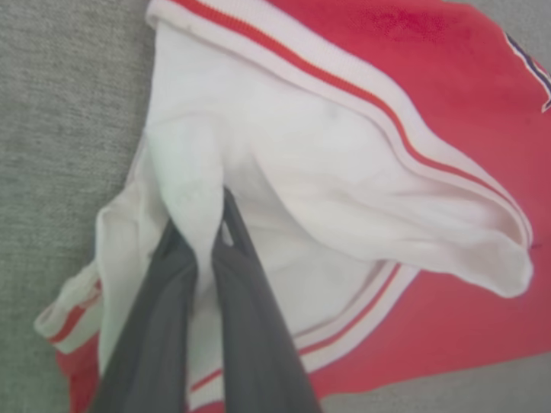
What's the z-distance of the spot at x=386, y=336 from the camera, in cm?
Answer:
16.5 centimetres
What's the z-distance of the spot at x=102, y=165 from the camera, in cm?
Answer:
10.0 centimetres
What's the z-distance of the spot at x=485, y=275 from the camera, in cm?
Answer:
16.5 centimetres
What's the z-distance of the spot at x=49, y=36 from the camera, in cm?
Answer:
9.1 centimetres
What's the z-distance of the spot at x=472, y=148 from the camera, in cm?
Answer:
18.1 centimetres
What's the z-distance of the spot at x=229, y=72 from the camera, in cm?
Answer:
11.4 centimetres
